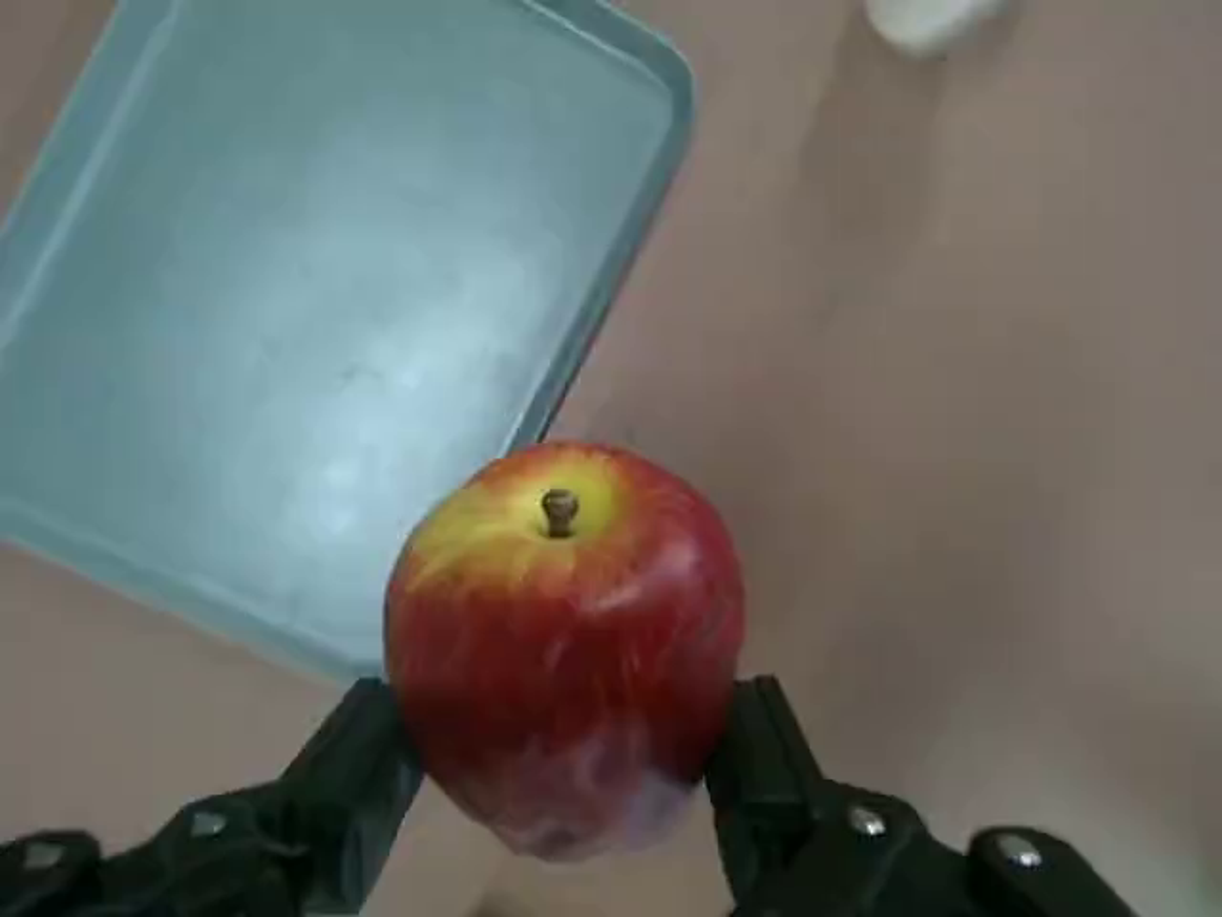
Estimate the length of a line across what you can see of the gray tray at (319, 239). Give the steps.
True size ≈ 25.9 cm
Edge pixels: (46, 145), (558, 398)
Size in pixels = √((558 − 46)² + (398 − 145)²) = 571 px
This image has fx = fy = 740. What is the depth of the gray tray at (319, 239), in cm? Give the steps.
Distance = focal length × true size / size in pixels = 740 × 25.9 / 571 = 33.6 cm
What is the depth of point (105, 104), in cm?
33.7
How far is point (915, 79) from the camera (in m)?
0.390
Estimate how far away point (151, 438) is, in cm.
34.6
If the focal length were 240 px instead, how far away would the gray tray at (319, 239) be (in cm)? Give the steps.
Distance = focal length × true size / size in pixels = 240 × 25.9 / 571 = 10.9 cm
